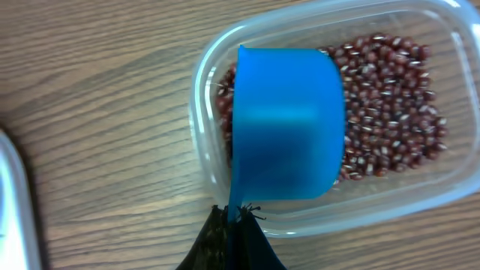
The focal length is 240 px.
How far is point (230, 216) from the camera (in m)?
0.08
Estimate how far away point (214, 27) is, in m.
0.20
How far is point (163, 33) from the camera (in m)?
0.20
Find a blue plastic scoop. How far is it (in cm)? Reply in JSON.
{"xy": [289, 123], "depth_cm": 10.1}
